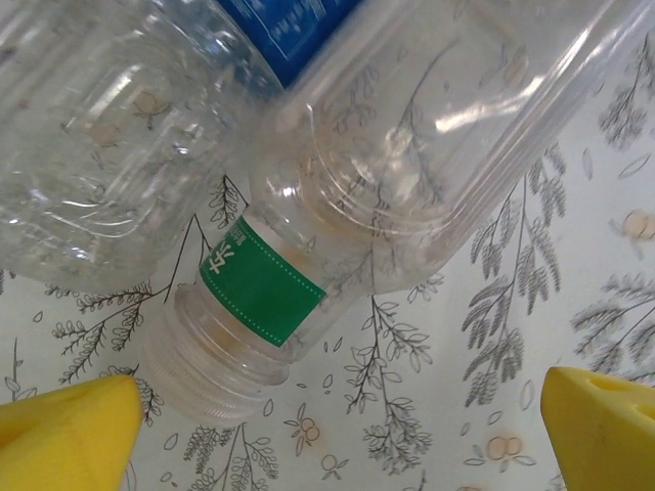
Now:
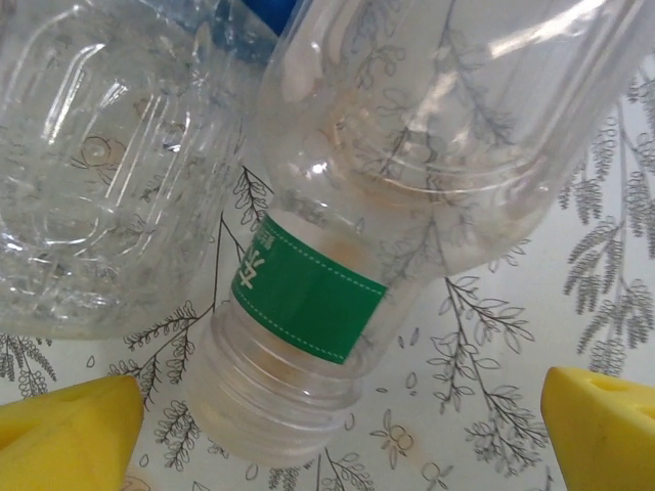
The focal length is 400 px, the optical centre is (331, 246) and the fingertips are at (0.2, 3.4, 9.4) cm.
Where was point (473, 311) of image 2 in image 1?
[389, 332]
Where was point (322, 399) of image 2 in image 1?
[257, 373]
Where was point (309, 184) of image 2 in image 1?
[278, 201]
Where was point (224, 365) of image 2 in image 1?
[181, 331]
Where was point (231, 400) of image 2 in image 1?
[182, 360]
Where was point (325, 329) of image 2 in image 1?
[272, 317]
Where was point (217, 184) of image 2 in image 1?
[203, 185]
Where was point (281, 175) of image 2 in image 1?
[258, 189]
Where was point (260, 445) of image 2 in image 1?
[196, 403]
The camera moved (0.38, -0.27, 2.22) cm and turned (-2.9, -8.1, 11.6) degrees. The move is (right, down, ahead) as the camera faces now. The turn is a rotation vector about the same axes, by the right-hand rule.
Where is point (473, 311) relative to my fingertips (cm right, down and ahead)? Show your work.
Same point in image 1: (389, 332)
Lens distortion: small
Corrected for the turn = (389, 332) rotated by (2.9, 8.1, -11.6) degrees = (462, 294)
Disparity in y = 294 − 311 = -17 px
Pixels from centre = 294 − 246 = 48 px
Depth = (focal length × move down − pixels from centre × move ahead) ÷ disparity = (400 × (-0.27) − 48 × 2.22) ÷ (-17) = (-108 − 106.56) ÷ (-17) = -214.56 ÷ (-17) = 12.6 cm
Right of the camera = (x − centre x) × depth ÷ focal length = (473 − 331) × 12.6 ÷ 400 = 4.5 cm
Down from the camera = (y − centre y) × depth ÷ focal length = (311 − 246) × 12.6 ÷ 400 = 2.0 cm
Offset = (right, down, depth) − fingertips = (4.5, 2.0, 12.6) − (0.2, 3.4, 9.4) = (4.3, -1.4, 3.2) cm
If I closed now, would that point be between the fingertips? no
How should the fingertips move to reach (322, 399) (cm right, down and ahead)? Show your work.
Same point in image 1: (257, 373)
Lens distortion: small
Corrected for the turn = (257, 373) rotated by (2.9, 8.1, -11.6) degrees = (339, 356)
Disparity in y = 356 − 399 = -43 px
Pixels from centre = 356 − 246 = 110 px
Depth = (focal length × move down − pixels from centre × move ahead) ÷ disparity = (400 × (-0.27) − 110 × 2.22) ÷ (-43) = (-108 − 244.2) ÷ (-43) = -352.2 ÷ (-43) = 8.2 cm
Right of the camera = (x − centre x) × depth ÷ focal length = (322 − 331) × 8.2 ÷ 400 = -0.2 cm
Down from the camera = (y − centre y) × depth ÷ focal length = (399 − 246) × 8.2 ÷ 400 = 3.1 cm
Offset = (right, down, depth) − fingertips = (-0.2, 3.1, 8.2) − (0.2, 3.4, 9.4) = (-0.4, -0.3, -1.2) cm
If I closed now, would that point be between the fingertips? yes
